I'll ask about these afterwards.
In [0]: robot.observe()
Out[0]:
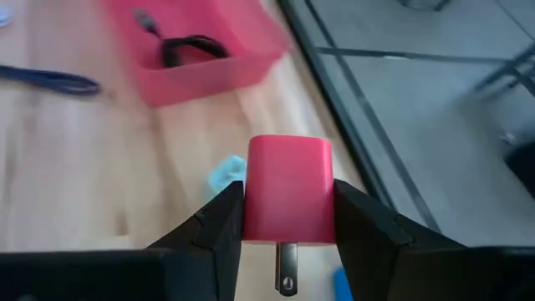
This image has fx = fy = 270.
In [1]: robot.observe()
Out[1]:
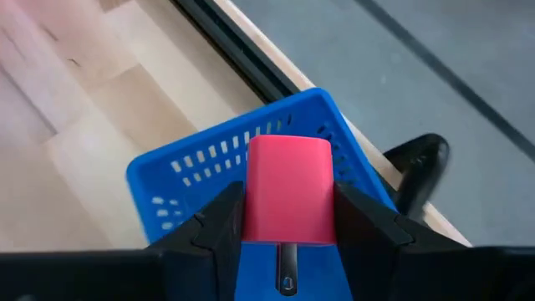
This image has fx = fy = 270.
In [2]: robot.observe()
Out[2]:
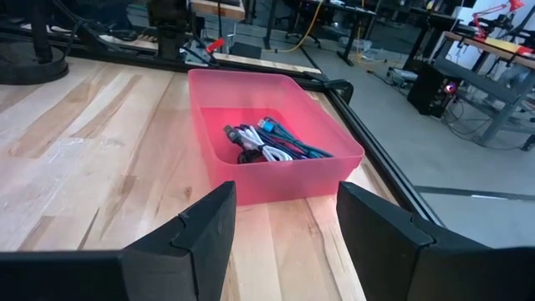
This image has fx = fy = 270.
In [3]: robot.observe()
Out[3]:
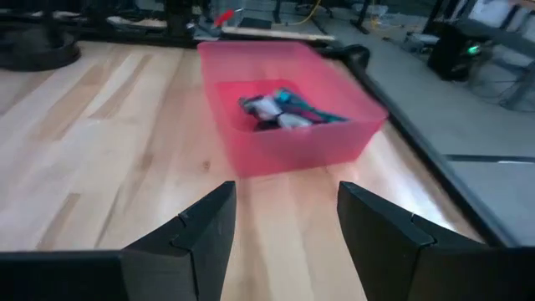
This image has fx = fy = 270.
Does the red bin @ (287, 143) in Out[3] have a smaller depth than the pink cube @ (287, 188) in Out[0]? nope
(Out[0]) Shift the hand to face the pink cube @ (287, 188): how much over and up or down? 0.003 m to the left; 0.011 m up
